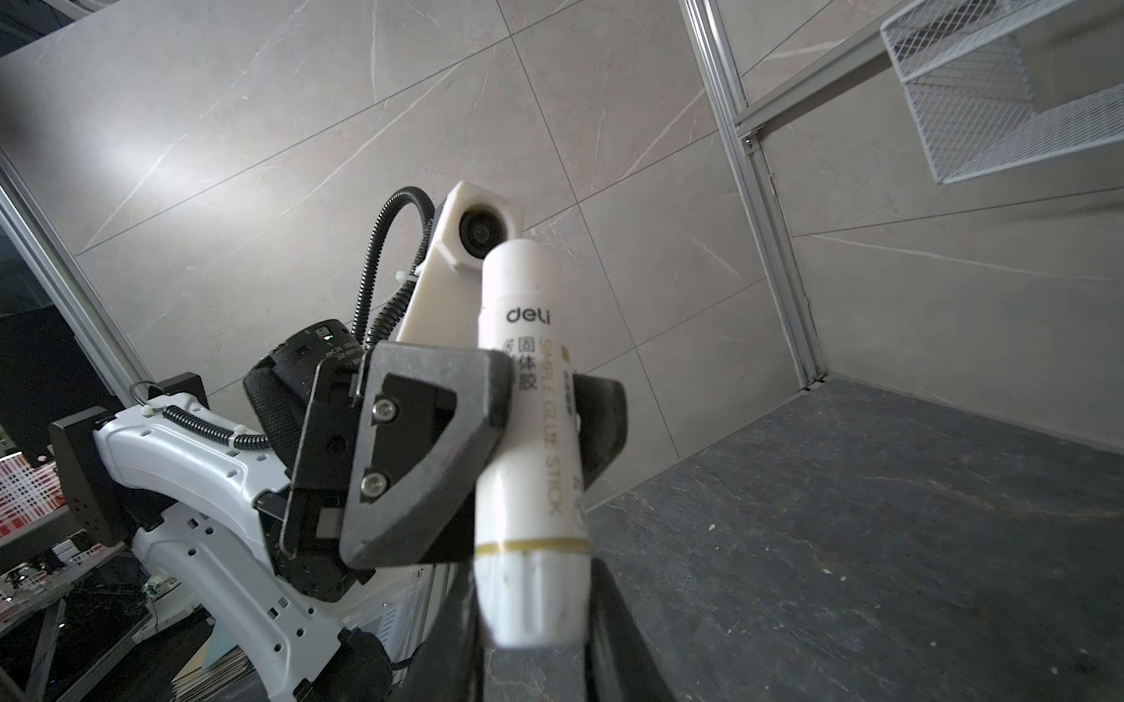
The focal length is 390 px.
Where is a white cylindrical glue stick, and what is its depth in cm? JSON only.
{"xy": [533, 537], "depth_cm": 7.7}
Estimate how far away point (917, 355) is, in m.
0.54
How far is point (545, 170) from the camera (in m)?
0.65
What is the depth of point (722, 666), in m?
0.35
